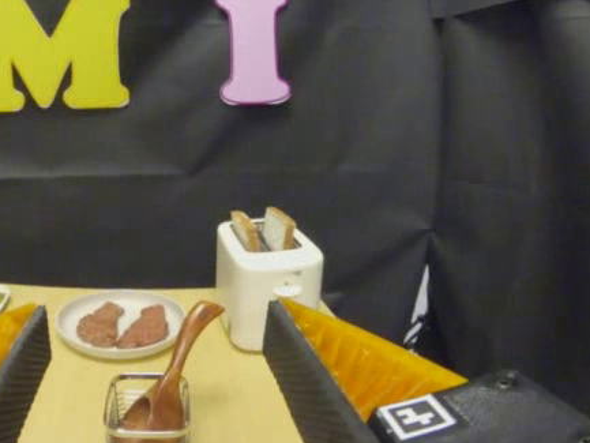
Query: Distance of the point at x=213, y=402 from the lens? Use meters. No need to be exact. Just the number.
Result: 0.49
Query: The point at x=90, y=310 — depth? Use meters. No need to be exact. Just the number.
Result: 0.64
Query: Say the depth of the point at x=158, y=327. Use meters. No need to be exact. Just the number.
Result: 0.62
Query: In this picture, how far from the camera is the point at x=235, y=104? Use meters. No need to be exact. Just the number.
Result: 0.93
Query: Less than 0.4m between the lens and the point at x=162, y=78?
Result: No.
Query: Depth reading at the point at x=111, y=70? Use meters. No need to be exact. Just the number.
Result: 0.82
